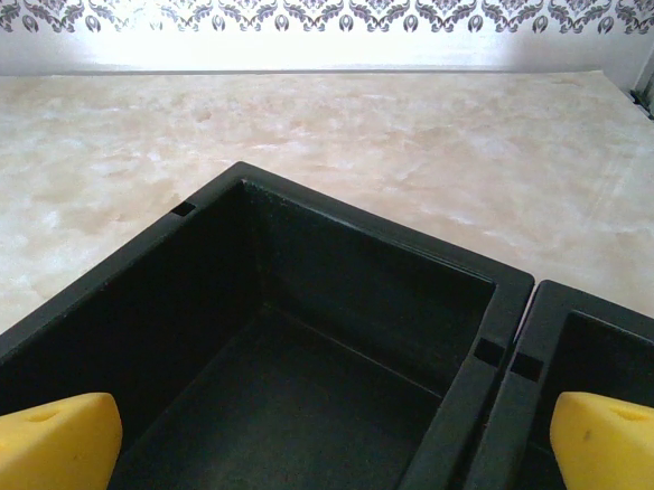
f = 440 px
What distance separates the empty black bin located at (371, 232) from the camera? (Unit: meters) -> It's about 0.154 meters away.
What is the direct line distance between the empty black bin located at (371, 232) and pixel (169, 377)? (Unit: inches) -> 4.0 inches
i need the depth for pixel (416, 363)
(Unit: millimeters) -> It's 183 millimeters away.
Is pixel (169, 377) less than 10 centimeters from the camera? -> no
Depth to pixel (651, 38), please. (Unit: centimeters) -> It's about 40.6 centimeters away.
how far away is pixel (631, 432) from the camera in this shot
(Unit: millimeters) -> About 71 millimeters.
